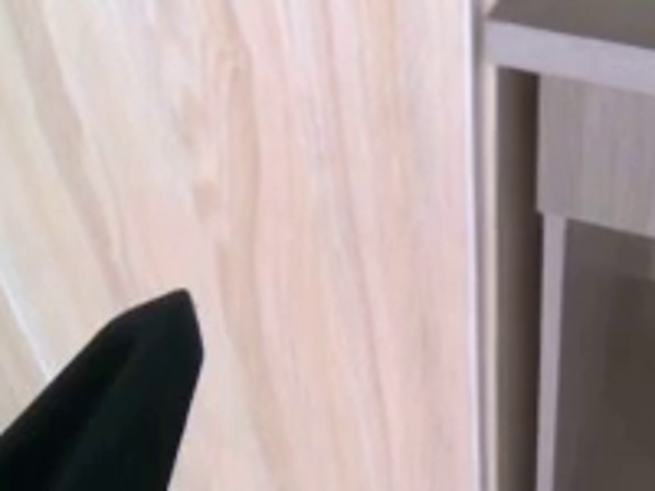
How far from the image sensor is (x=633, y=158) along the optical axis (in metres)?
0.608

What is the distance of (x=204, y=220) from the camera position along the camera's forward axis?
78.8 cm

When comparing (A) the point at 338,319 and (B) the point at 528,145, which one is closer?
(B) the point at 528,145

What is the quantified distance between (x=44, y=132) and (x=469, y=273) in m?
0.315

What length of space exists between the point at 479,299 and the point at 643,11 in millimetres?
230

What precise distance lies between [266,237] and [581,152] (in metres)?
0.244

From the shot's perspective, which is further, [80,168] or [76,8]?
[80,168]

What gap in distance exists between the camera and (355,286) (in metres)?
0.765

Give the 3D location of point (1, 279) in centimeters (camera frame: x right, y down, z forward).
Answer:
(-26.4, 3.3, 94.6)

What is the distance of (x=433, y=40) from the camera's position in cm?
60.6

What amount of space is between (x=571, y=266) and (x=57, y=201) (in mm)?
385

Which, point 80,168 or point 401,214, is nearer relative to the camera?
point 401,214

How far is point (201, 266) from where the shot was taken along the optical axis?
822 mm

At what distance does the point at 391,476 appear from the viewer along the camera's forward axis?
0.904 m

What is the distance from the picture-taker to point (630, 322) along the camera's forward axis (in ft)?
3.457

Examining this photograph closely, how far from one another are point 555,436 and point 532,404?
3.9 centimetres

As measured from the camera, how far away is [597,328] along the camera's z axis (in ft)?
2.870

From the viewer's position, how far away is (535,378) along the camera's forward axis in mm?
849

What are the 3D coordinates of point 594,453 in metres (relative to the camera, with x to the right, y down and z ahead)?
(0.263, 0.204, 1.008)

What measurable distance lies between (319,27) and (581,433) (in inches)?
19.48

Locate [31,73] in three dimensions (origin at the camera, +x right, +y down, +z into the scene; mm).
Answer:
(-189, -110, 763)
